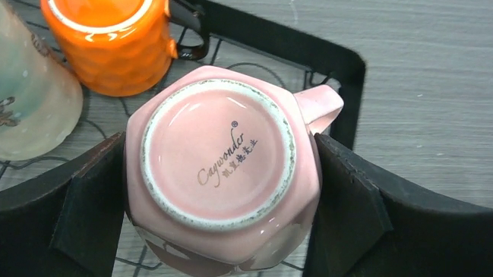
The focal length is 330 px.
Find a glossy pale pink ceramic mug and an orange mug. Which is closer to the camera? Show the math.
Glossy pale pink ceramic mug: at (222, 165), depth ≈ 10.1 cm
Orange mug: at (109, 9), depth ≈ 21.8 cm
Compare the depths: 10.1 < 21.8
Closer: glossy pale pink ceramic mug
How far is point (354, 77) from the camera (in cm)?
28.9
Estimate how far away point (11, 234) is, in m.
0.066
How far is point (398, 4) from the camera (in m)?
0.394
